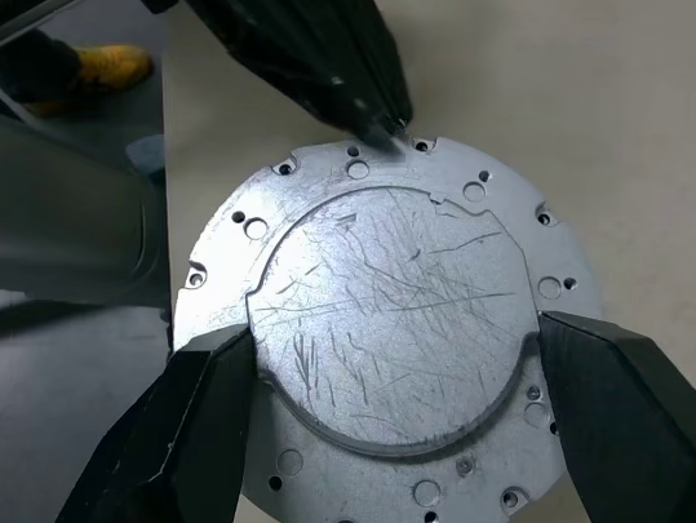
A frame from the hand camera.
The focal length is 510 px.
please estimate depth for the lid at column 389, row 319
About 9.9 cm.
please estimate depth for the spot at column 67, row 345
About 89.4 cm.
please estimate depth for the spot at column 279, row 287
About 10.1 cm.
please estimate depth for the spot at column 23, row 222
About 25.9 cm.
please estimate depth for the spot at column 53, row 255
About 27.9 cm.
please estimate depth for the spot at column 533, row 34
About 17.4 cm.
